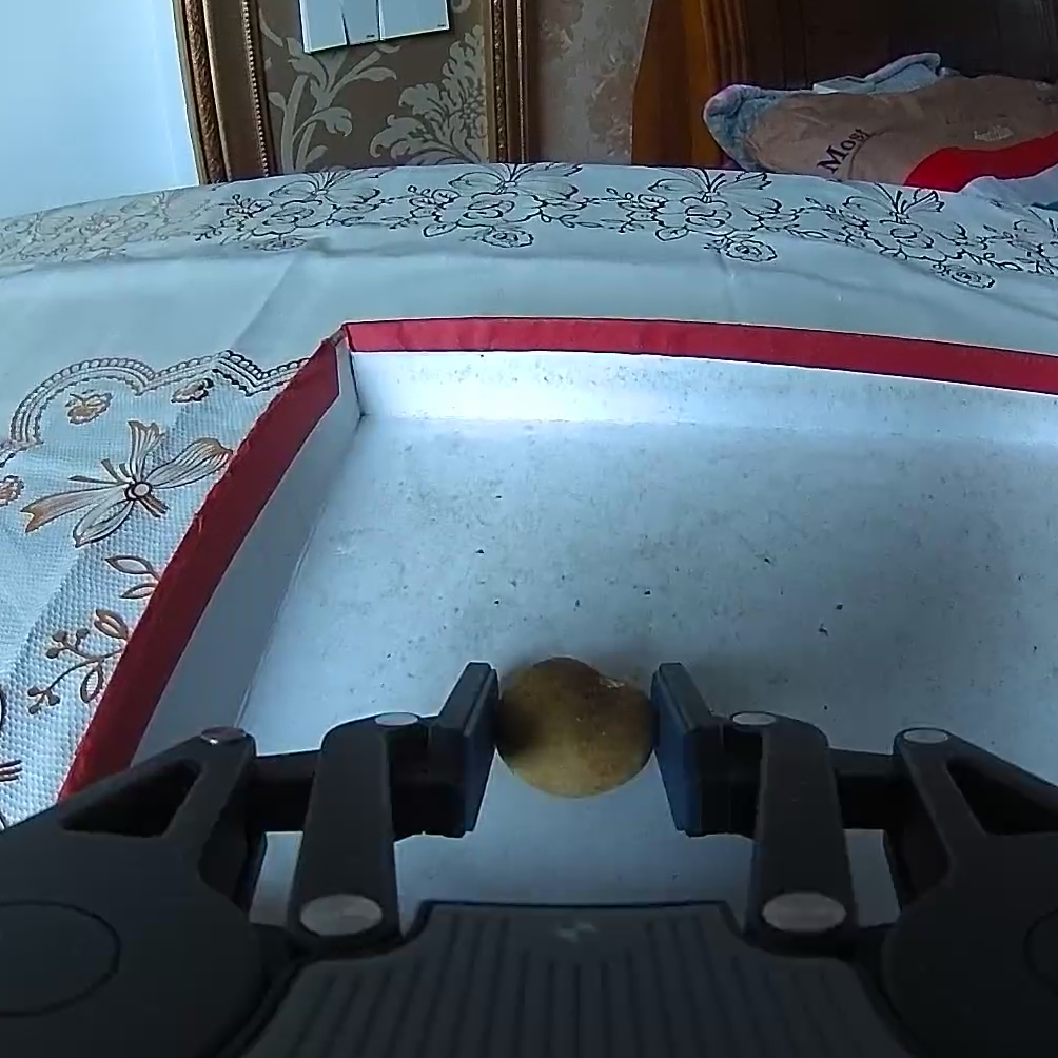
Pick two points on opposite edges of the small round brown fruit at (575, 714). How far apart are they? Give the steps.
Physical size: about 2.5 cm
Opposite edges: (575, 660), (575, 798)
Size in the image = 798 - 660 = 138 px
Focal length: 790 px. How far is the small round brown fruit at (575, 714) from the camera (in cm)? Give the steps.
Depth = focal length * physical size / size in the image = 790 * 2.5 / 138 = 14.3 cm
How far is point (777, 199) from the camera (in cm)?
43.9
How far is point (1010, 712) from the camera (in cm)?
16.7
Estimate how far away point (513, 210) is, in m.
0.411
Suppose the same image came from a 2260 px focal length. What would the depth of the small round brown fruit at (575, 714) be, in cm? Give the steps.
Depth = focal length * physical size / size in the image = 2260 * 2.5 / 138 = 40.9 cm
